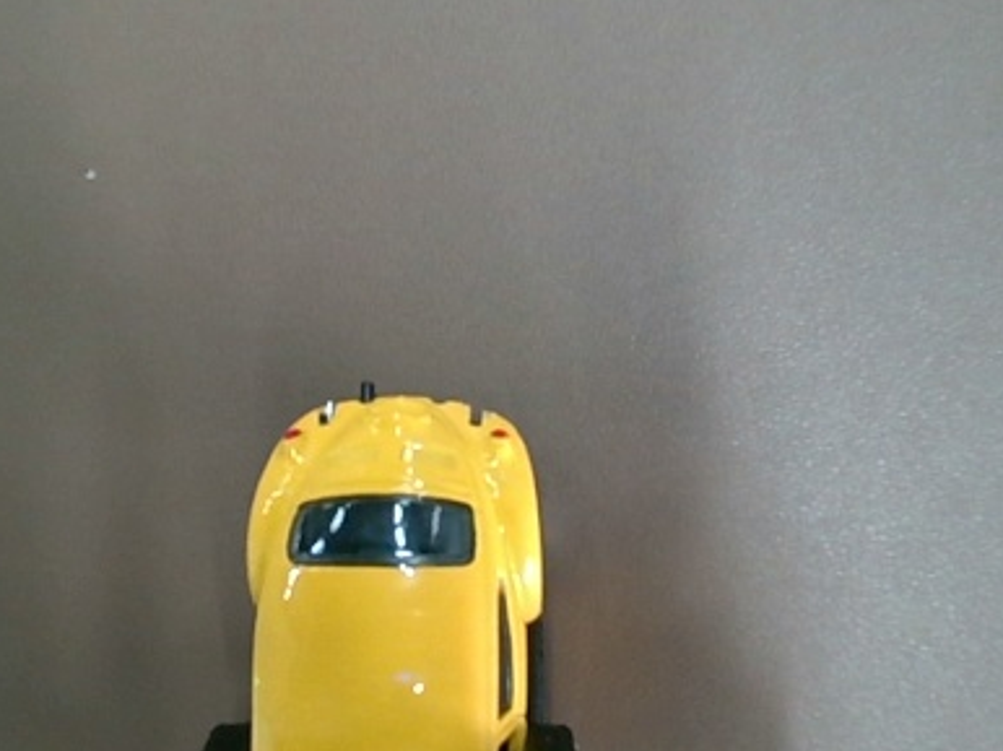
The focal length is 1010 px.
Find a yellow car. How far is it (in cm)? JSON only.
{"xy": [396, 536], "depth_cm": 13.4}
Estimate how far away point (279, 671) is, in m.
0.13
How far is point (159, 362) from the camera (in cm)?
18.0
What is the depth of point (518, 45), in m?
0.17
